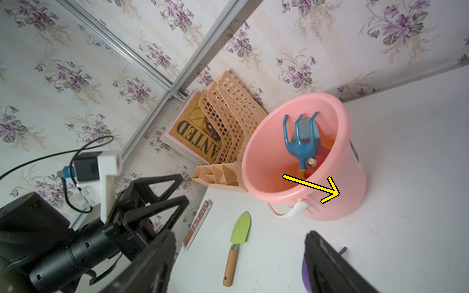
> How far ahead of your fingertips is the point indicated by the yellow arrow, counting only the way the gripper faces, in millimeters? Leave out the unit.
148
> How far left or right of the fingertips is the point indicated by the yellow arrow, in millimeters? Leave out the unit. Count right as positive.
165
